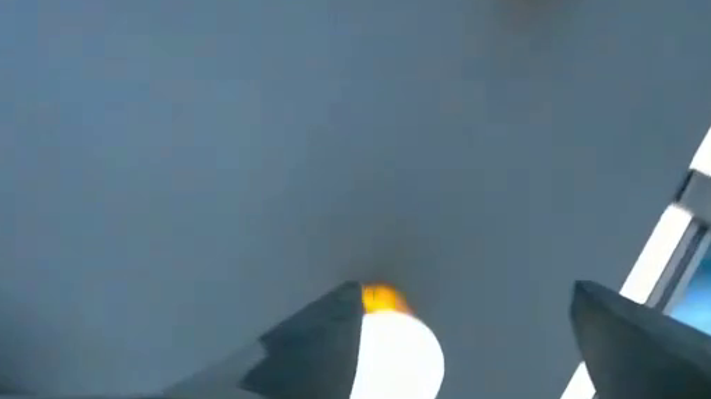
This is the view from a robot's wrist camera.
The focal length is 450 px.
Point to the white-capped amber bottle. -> (390, 369)
